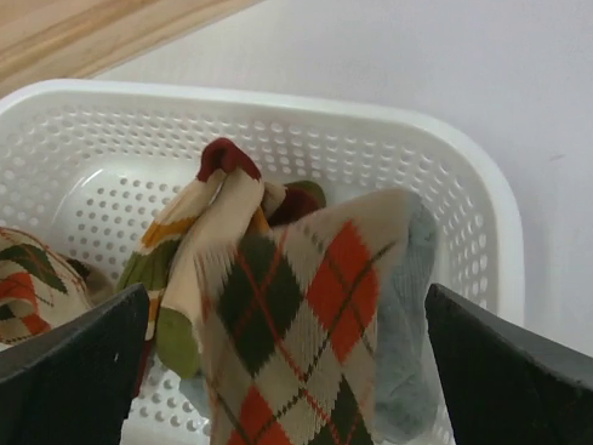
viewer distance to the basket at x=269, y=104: 27.6 centimeters
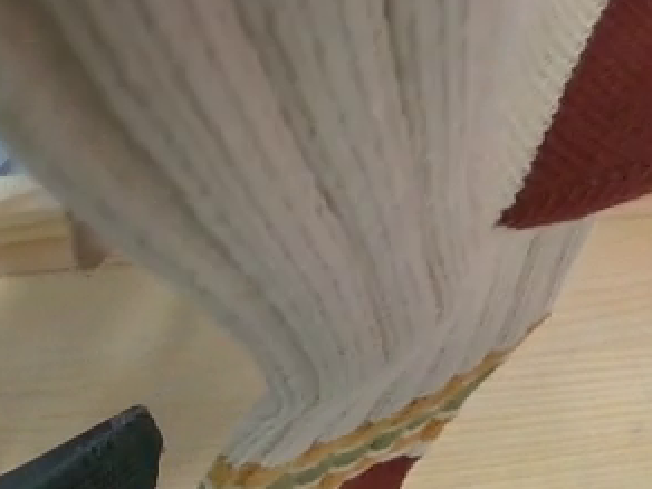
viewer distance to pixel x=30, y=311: 35.5 centimeters
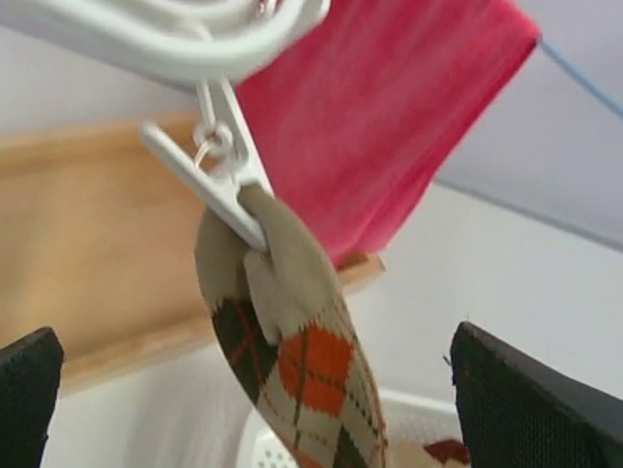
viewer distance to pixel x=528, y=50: 42.2 centimeters
